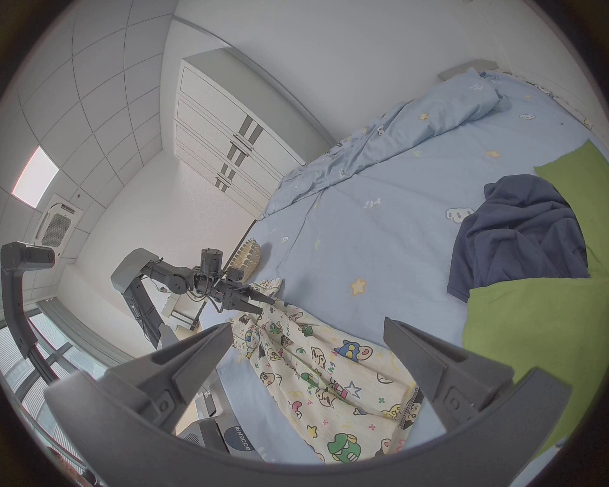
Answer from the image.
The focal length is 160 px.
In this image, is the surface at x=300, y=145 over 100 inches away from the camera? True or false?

False.

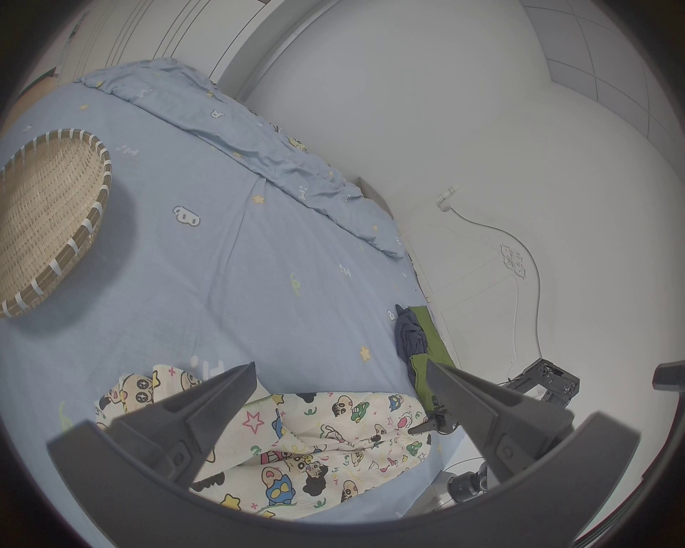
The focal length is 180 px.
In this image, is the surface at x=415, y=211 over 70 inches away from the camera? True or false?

False.

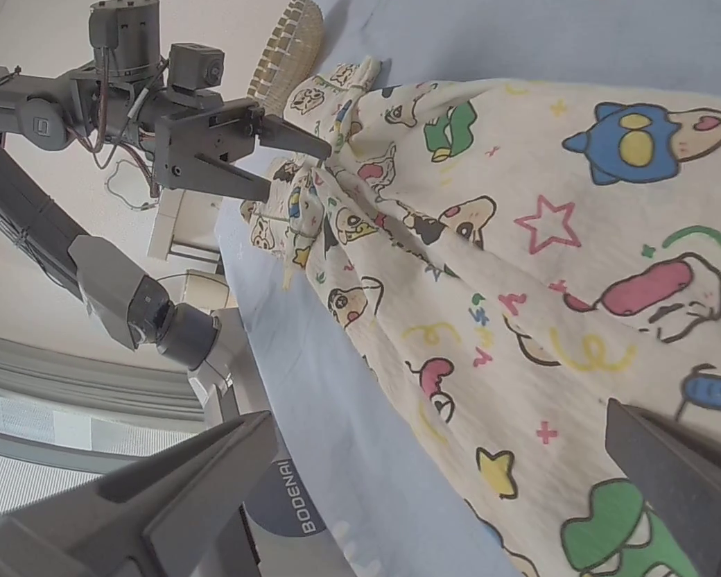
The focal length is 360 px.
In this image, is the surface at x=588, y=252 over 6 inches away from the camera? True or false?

False.

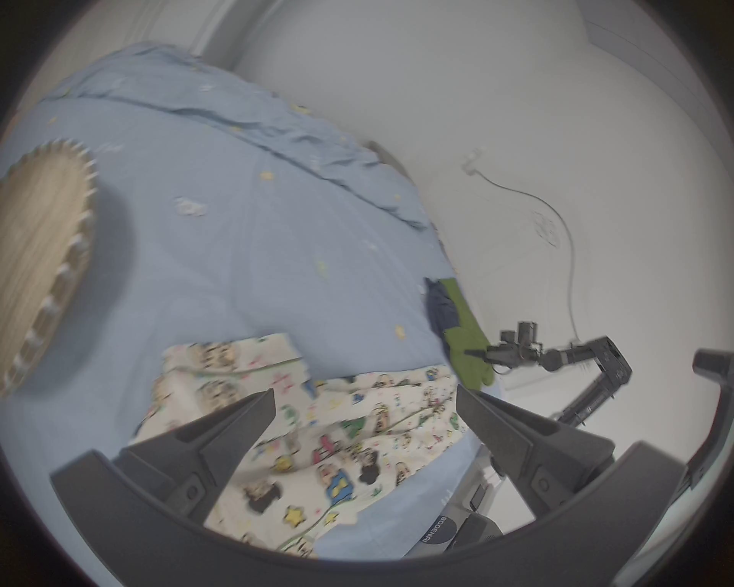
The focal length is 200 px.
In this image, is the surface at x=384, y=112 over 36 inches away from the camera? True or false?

True.

